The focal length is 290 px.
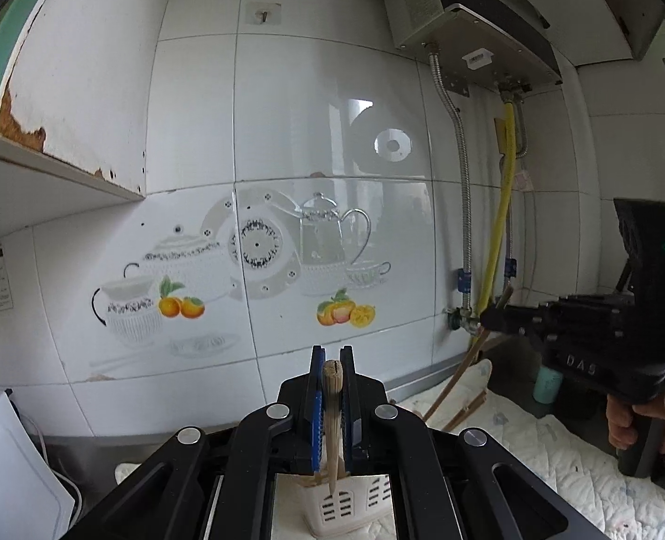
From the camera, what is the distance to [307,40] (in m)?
0.356

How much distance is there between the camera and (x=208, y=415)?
1.257 feet

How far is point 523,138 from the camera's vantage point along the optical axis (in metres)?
0.463

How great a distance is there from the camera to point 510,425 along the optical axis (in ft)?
1.450

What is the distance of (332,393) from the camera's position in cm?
9.9

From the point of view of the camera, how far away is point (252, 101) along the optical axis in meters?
0.347

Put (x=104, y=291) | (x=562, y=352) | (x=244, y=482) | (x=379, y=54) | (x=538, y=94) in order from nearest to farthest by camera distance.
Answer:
(x=244, y=482) < (x=562, y=352) < (x=104, y=291) < (x=379, y=54) < (x=538, y=94)

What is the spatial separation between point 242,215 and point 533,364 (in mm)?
741

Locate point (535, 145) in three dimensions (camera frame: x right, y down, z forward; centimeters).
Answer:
(49.5, -31.2, 53.1)

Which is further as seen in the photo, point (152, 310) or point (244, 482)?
point (152, 310)

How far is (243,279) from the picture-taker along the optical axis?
0.381 meters

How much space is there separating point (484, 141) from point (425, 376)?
0.511 m

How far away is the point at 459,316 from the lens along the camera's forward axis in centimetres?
52.8

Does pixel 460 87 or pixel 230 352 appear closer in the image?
pixel 230 352

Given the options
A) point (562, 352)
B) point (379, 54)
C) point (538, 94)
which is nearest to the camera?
point (562, 352)

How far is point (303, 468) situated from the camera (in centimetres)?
6.4

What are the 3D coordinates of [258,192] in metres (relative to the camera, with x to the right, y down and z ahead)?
(-0.100, -0.105, 0.373)

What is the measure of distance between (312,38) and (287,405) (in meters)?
0.505

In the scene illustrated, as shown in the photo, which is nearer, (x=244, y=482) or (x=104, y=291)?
(x=244, y=482)

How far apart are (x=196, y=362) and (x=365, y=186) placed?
36.6cm

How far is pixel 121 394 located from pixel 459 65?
2.670 ft

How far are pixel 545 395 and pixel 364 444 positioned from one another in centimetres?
67.6

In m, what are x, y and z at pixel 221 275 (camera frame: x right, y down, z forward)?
(-0.150, 0.007, 0.369)
